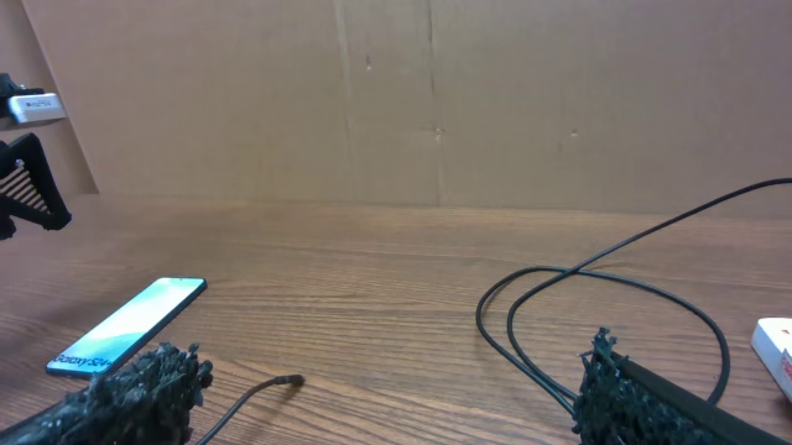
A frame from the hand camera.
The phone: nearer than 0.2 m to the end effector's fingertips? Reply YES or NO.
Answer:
NO.
